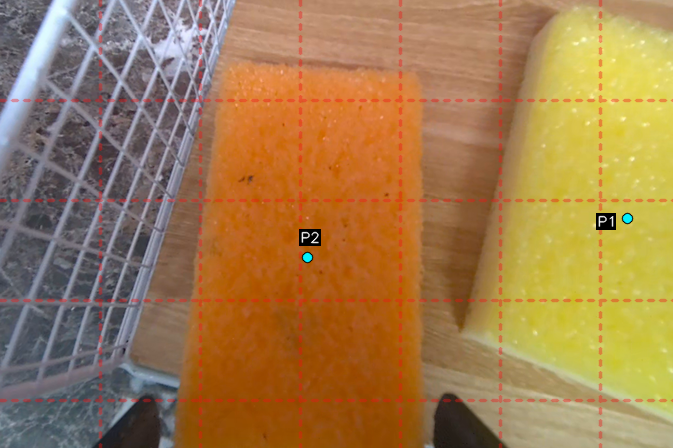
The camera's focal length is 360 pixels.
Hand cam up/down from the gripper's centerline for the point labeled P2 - up
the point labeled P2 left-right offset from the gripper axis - 5 millimeters right
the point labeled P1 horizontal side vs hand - right
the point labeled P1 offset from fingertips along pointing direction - 33 millimeters
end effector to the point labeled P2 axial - 30 millimeters
